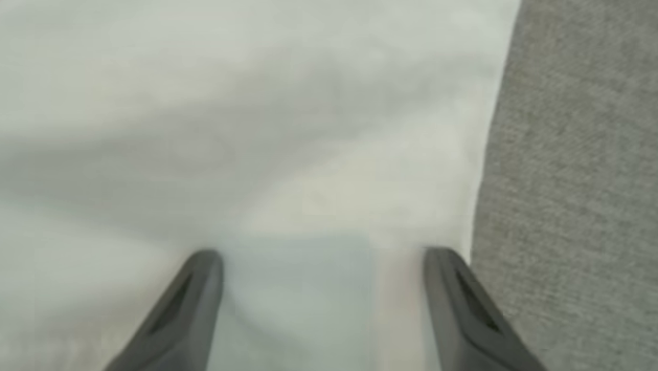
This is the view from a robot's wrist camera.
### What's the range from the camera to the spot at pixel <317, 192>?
9.6 cm

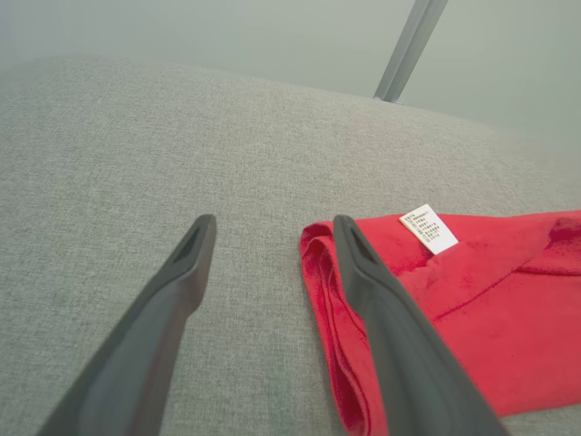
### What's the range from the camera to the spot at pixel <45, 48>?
52.9 cm

